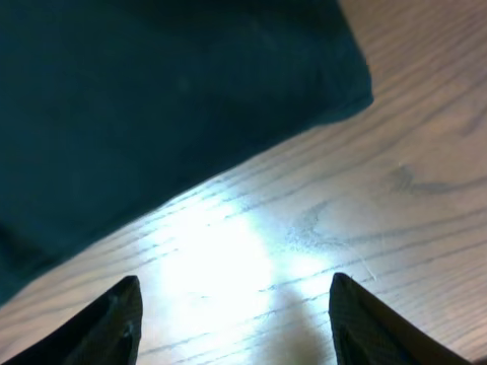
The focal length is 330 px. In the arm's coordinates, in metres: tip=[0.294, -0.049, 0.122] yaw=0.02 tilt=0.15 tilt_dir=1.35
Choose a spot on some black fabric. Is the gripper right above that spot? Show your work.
Black fabric: pixel (115, 101)
Going straight down, the gripper lands at: (227, 177)
Error right in the picture ≈ -0.070 m
Error up in the picture ≈ 0.049 m
Picture right, in the arm's axes = (cos(yaw), sin(yaw)) = (cos(0.02), sin(0.02)) = (1.000, 0.020)
Picture up, in the arm's axes = (-sin(yaw), cos(yaw)) = (-0.020, 1.000)
Move = error right × picture right + error up × picture up = -0.070 × (1.000, 0.020) + 0.049 × (-0.020, 1.000) = (-0.071, 0.048) m
New position = tip + move = (0.294, -0.049) + (-0.071, 0.048) = (0.223, -0.001) m
Length of the move = √((-0.071)² + 0.048²) = 0.086 m
Lined up (within 0.02 m)? 0.086 ≥ 0.02, so no
